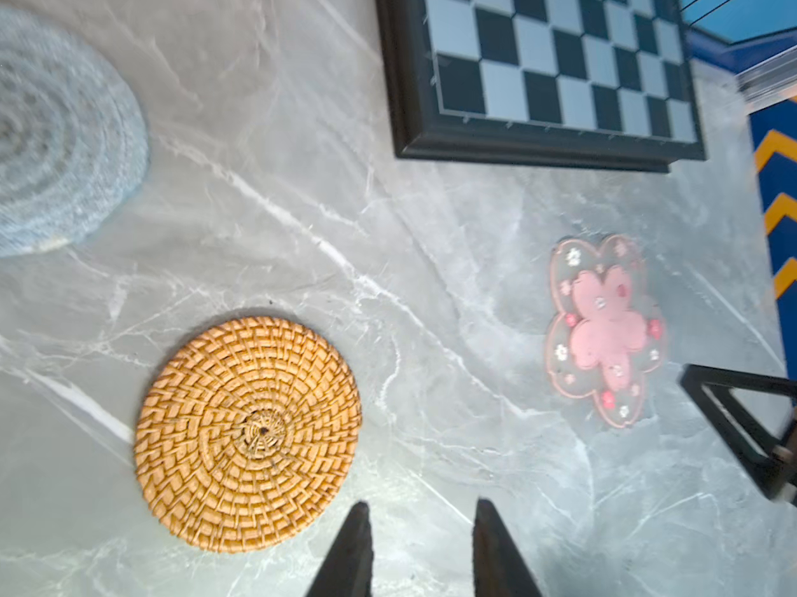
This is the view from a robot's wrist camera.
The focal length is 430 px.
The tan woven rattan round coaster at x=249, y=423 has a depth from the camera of 21.7 centimetres.
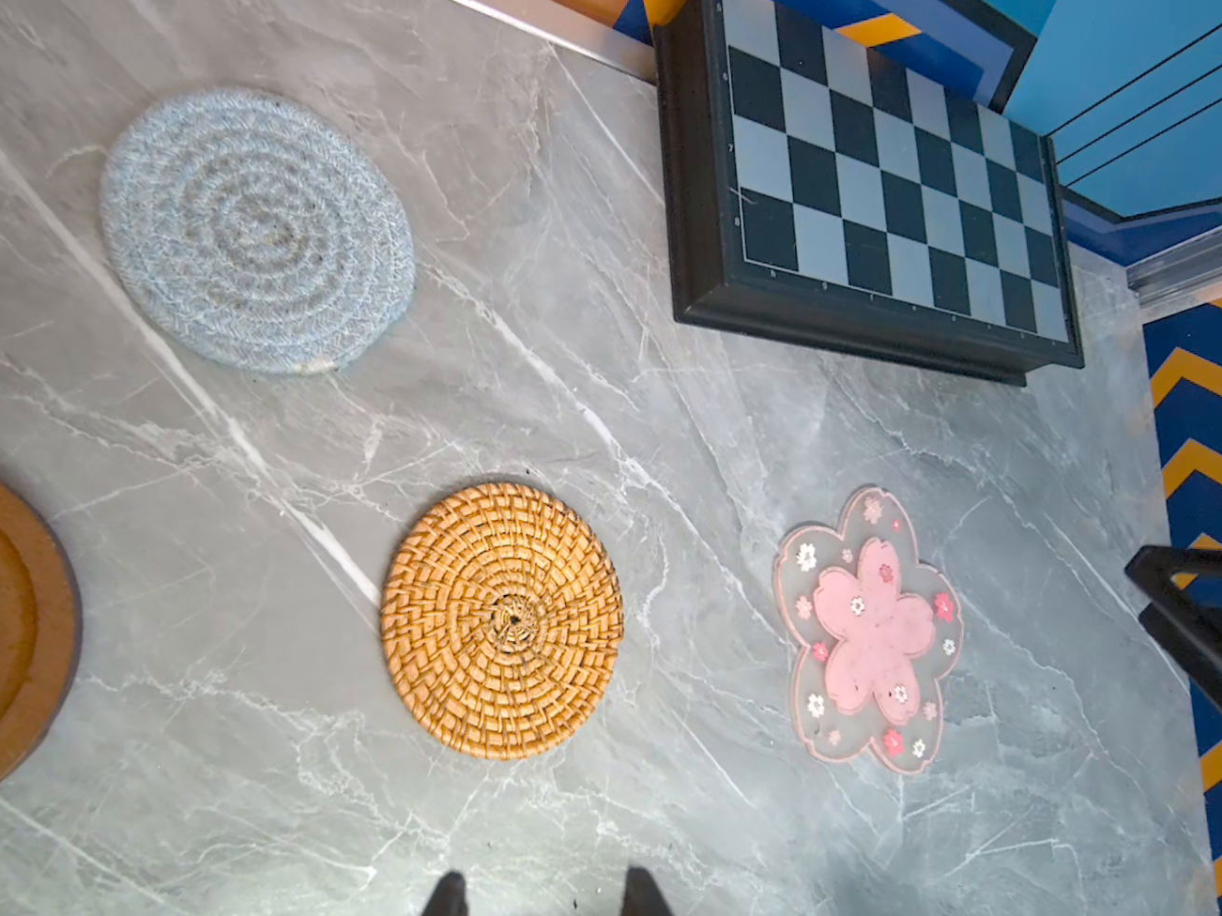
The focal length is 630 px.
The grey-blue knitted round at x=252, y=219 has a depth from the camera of 23.7 centimetres.
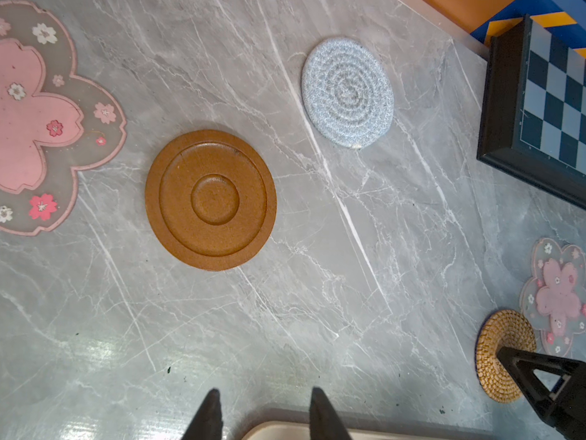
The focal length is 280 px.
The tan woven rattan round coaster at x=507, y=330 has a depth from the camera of 35.6 centimetres.
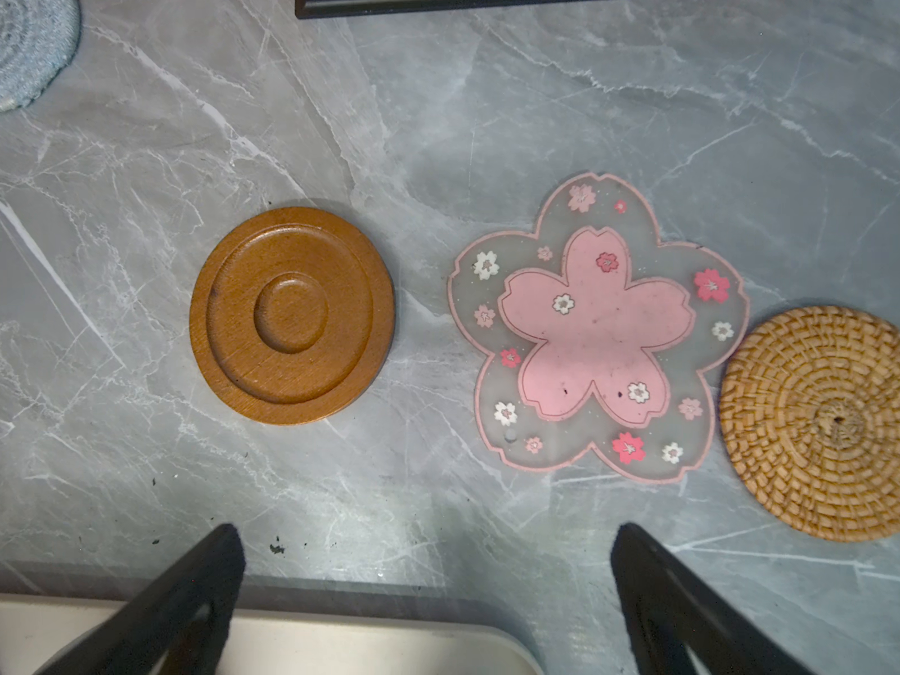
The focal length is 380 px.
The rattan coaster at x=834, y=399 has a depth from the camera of 18.9 centimetres.
